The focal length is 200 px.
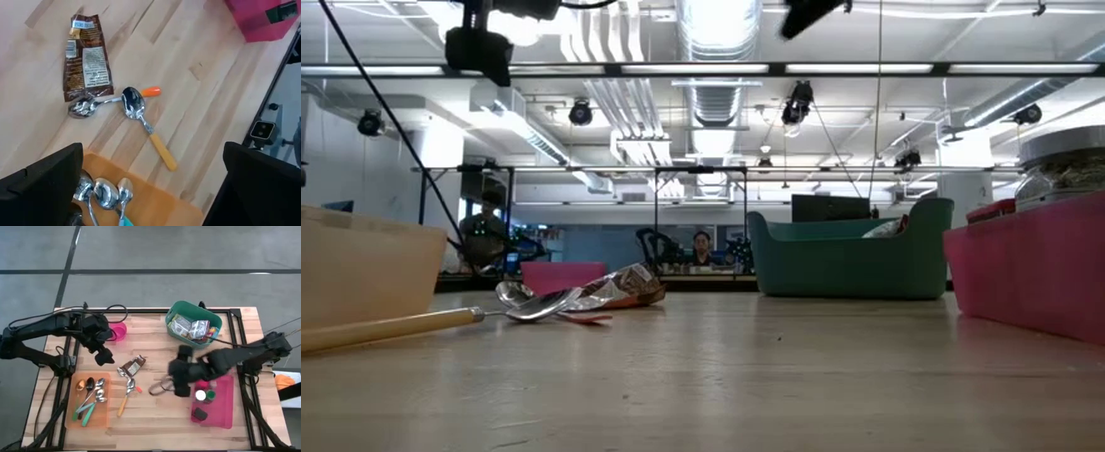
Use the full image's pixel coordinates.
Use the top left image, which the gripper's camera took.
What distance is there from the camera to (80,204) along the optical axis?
0.32 metres

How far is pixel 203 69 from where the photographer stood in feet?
1.41

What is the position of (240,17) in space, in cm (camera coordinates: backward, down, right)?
(-45.2, -20.7, 19.2)

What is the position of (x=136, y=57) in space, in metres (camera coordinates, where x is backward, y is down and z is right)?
(-0.356, -0.097, -0.025)

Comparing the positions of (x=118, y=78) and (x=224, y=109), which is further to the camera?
(x=224, y=109)

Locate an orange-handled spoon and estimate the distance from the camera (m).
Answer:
(149, 128), 0.368 m

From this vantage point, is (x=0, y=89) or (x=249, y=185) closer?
(x=249, y=185)

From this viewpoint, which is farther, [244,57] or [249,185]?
[244,57]

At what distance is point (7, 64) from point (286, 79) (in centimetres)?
234.1

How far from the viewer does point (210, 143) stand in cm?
45.4

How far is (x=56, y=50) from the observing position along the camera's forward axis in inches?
11.50

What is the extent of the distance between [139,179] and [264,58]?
0.43 metres

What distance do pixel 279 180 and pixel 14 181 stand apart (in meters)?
0.09

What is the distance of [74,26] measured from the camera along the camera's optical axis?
267mm

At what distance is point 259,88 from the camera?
0.52m

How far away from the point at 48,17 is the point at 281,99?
7.299 ft

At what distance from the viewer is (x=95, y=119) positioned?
1.071 ft

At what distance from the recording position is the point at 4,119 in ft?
0.87
